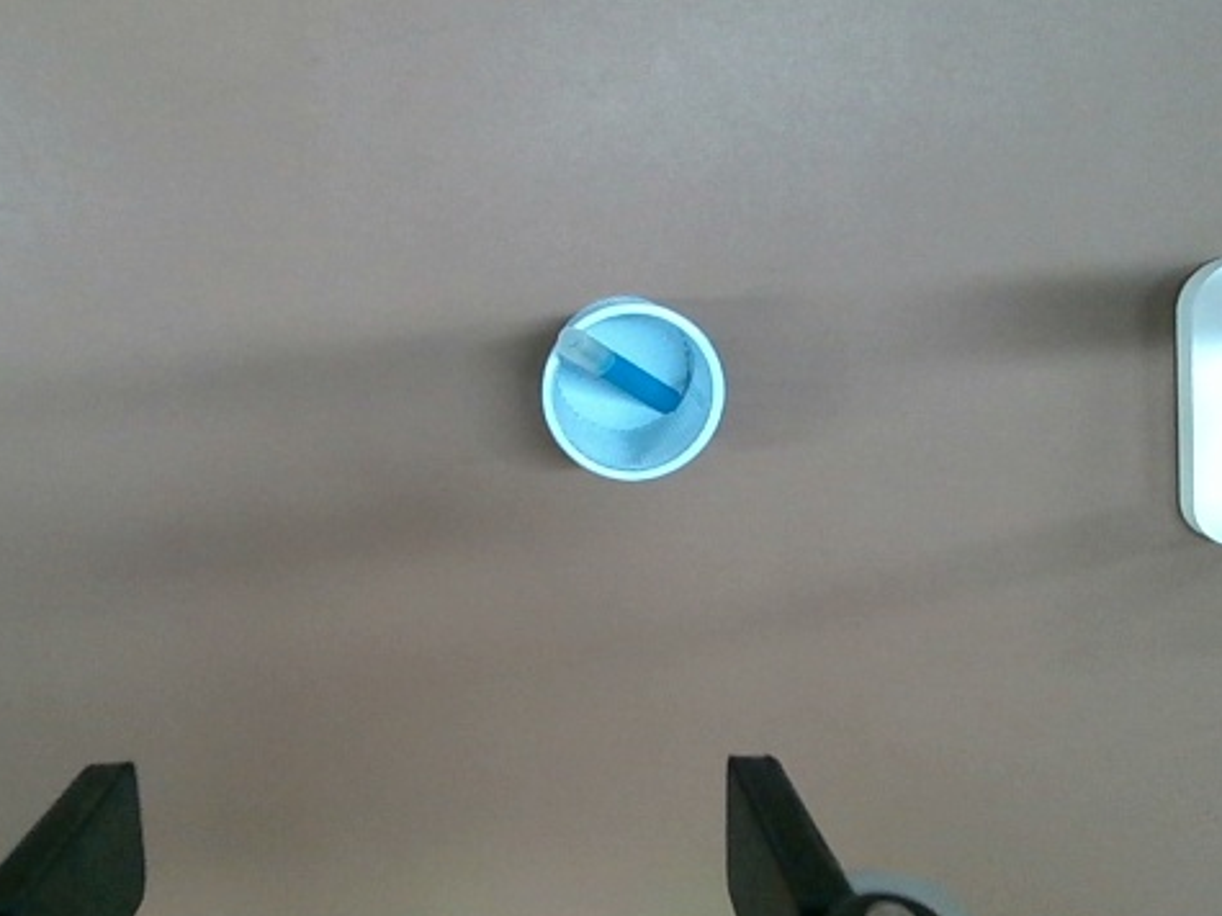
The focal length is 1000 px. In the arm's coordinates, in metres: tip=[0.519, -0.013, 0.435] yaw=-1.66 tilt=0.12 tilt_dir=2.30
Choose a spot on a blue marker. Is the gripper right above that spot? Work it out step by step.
Blue marker: at (582, 351)
Where the gripper would land: (536, 361)
Offset right in the image ≈ 0.028 m
Offset up in the image ≈ 0.006 m
Image right, in the arm's axes = (cos(yaw), sin(yaw)) = (cos(-1.66), sin(-1.66)) = (-0.089, -0.996)
Image up, in the arm's axes = (-sin(yaw), cos(yaw)) = (0.996, -0.089)
Move = offset right × image right + offset up × image up = 0.028 × (-0.089, -0.996) + 0.006 × (0.996, -0.089) = (0.003, -0.028) m
Target = tip + move = (0.519, -0.013) + (0.003, -0.028) = (0.522, -0.041) m
Distance to move = √(0.003² + (-0.028)²) = 0.028 m
Lined up (within 0.02 m)? 0.028 ≥ 0.02, so no
